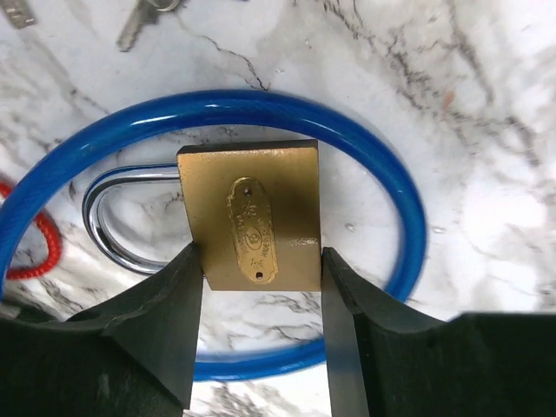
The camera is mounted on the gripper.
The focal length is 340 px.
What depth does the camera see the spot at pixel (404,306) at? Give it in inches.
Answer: It's about 3.3 in away.
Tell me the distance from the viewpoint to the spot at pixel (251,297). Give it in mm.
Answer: The camera is 191 mm from the spot at pixel (251,297).
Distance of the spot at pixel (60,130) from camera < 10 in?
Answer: Yes.
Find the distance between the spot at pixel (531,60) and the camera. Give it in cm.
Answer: I'd say 12.4 cm.
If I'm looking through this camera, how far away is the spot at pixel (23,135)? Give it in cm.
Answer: Roughly 13.5 cm.
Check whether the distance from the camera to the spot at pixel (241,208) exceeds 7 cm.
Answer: Yes.
